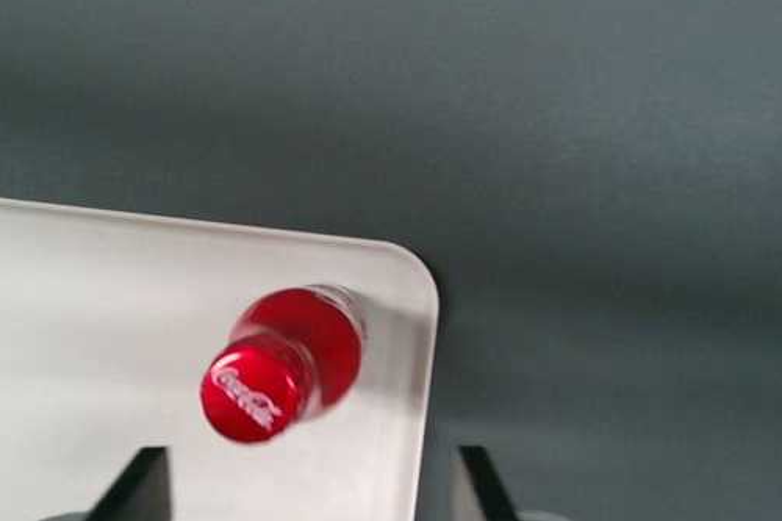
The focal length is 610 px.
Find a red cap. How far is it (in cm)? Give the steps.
Position in the image: (254, 388)
Edges: (215, 428), (295, 348)
Size in pixels = sqrt((295 - 215)^2 + (428 - 348)^2) = 113 px
Actual size: about 3.4 cm
Depth = focal length * actual size / size in pixels = 610 * 3.4 / 113 = 18.4 cm
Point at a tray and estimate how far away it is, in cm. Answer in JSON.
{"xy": [25, 341], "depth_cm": 34.7}
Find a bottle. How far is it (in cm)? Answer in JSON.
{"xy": [290, 362], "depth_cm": 18.5}
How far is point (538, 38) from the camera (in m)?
0.34
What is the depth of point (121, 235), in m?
0.35
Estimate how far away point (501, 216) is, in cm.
34.0
